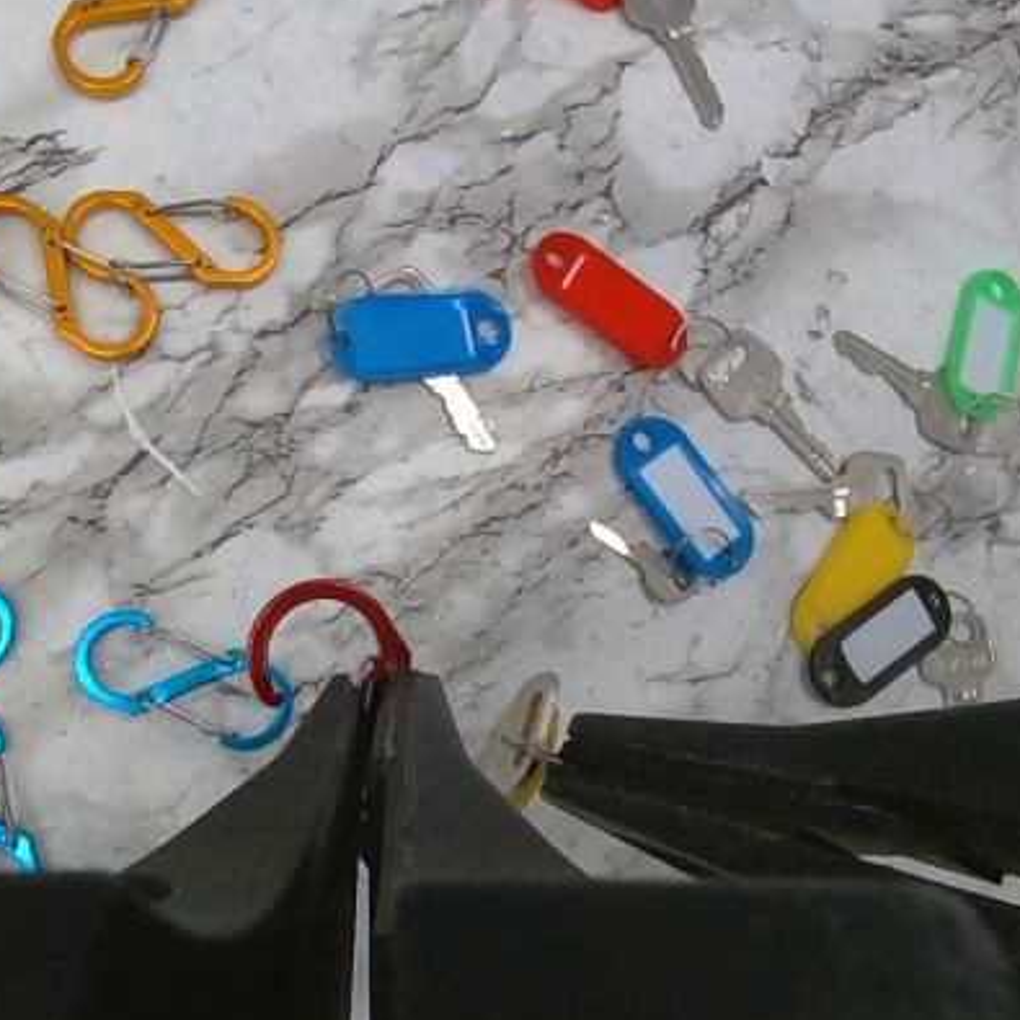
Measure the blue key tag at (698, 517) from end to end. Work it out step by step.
Actual size ~ 4.8 cm
Edges: (640, 419), (732, 575)
Size in the image = sqrt((732 - 640)**2 + (575 - 419)**2) = 181 px
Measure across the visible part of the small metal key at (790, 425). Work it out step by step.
Actual size ~ 4.7 cm
Edges: (719, 354), (836, 471)
Size in the image = sqrt((836 - 719)**2 + (471 - 354)**2) = 165 px
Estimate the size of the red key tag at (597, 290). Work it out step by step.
Actual size ~ 4.8 cm
Edges: (537, 245), (679, 352)
Size in the image = sqrt((679 - 537)**2 + (352 - 245)**2) = 178 px
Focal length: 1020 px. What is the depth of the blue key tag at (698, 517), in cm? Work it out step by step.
Distance = focal length * actual size / size in the image = 1020 * 4.8 / 181 = 27.0 cm
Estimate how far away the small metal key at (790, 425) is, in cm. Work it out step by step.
Distance = focal length * actual size / size in the image = 1020 * 4.7 / 165 = 29.1 cm
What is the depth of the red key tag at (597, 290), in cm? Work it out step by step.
Distance = focal length * actual size / size in the image = 1020 * 4.8 / 178 = 27.5 cm
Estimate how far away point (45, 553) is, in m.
0.235
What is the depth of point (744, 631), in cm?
27.4
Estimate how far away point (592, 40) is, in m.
0.283
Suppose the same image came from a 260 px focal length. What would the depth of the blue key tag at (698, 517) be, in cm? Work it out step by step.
Distance = focal length * actual size / size in the image = 260 * 4.8 / 181 = 6.9 cm
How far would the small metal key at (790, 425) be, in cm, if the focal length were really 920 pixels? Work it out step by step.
Distance = focal length * actual size / size in the image = 920 * 4.7 / 165 = 26.2 cm
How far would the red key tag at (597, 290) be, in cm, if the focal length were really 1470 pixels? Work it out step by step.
Distance = focal length * actual size / size in the image = 1470 * 4.8 / 178 = 39.6 cm
